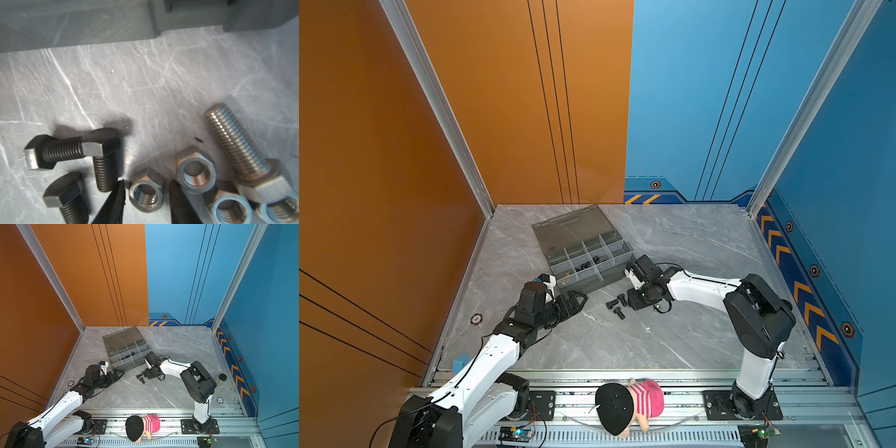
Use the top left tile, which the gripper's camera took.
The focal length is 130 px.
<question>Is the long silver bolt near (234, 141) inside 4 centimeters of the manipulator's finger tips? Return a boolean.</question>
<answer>false</answer>
